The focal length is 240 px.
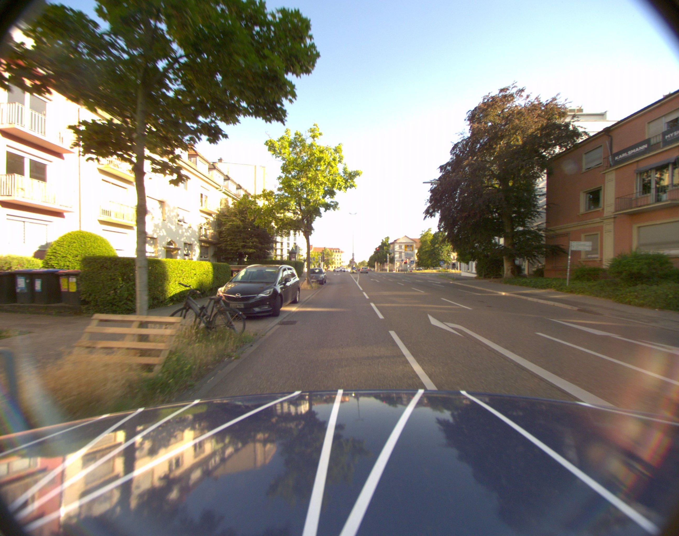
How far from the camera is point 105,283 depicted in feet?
22.4

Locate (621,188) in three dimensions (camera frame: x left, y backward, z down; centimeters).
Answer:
(-1842, -1564, -536)

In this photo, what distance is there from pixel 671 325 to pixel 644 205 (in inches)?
474

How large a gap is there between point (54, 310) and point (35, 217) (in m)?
7.69

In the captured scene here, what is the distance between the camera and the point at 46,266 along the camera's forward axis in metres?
10.6

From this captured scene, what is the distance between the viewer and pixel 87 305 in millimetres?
6965

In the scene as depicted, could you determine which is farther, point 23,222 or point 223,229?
point 223,229

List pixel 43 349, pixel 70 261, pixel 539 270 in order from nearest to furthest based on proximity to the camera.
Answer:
pixel 43 349 < pixel 70 261 < pixel 539 270

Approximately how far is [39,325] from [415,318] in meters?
10.5

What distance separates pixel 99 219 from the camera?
13.7 metres

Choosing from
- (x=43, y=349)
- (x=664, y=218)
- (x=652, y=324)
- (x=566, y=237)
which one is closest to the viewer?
(x=43, y=349)

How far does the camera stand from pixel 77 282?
6932mm

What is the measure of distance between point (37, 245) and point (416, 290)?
20.5 metres

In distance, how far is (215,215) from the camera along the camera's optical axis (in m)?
25.9

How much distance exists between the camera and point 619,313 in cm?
901

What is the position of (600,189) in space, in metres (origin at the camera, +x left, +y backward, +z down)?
(-19.32, -17.75, -6.06)

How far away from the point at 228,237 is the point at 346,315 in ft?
76.0

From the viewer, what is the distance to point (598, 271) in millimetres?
15666

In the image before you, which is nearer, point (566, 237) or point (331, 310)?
point (331, 310)

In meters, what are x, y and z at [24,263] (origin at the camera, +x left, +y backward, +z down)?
(12.55, -9.47, -0.28)

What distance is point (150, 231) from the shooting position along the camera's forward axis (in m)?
17.4

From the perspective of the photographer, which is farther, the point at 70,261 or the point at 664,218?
the point at 664,218

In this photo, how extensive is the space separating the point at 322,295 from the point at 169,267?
7536 mm
